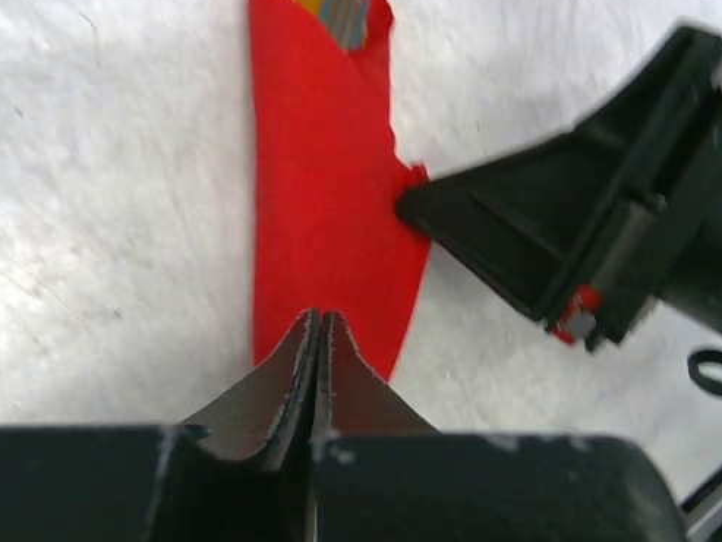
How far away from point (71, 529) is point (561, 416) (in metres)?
0.279

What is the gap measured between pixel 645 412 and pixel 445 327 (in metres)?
0.134

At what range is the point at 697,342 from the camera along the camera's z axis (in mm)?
334

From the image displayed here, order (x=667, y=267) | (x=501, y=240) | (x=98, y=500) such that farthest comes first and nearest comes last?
1. (x=501, y=240)
2. (x=667, y=267)
3. (x=98, y=500)

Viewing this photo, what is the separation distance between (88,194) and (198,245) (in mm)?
41

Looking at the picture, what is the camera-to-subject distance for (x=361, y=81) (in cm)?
23.4

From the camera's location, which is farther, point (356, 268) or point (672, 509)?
point (356, 268)

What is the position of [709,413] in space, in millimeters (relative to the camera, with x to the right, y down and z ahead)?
(198, 81, 332)

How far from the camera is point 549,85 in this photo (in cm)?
30.6

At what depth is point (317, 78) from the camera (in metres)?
0.220

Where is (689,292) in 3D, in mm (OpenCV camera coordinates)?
(97, 6, 173)

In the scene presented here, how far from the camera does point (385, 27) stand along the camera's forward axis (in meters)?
0.250

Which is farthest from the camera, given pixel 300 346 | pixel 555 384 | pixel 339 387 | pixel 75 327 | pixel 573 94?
pixel 573 94

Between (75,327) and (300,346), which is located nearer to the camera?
(300,346)

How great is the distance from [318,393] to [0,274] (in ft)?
0.449

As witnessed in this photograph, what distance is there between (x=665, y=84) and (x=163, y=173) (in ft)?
0.544

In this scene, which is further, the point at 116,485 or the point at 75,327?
the point at 75,327

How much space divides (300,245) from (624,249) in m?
0.109

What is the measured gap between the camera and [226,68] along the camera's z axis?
22.2cm

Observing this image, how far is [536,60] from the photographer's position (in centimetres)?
30.3

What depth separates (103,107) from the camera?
19.8 centimetres

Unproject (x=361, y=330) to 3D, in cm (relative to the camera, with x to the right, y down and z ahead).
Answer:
(0.0, 2.3, 22.5)

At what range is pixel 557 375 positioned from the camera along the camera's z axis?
28.1 centimetres
